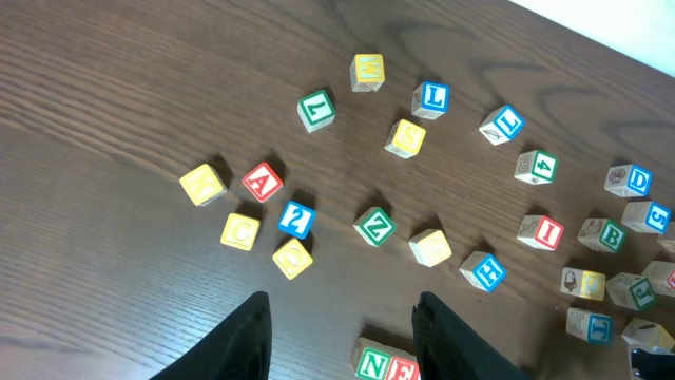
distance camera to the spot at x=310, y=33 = 0.385 m
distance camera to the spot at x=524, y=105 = 0.423 m
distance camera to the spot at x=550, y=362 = 0.404 m
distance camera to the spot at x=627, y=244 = 0.433 m
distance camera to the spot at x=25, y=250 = 0.325 m
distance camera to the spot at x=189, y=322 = 0.344 m
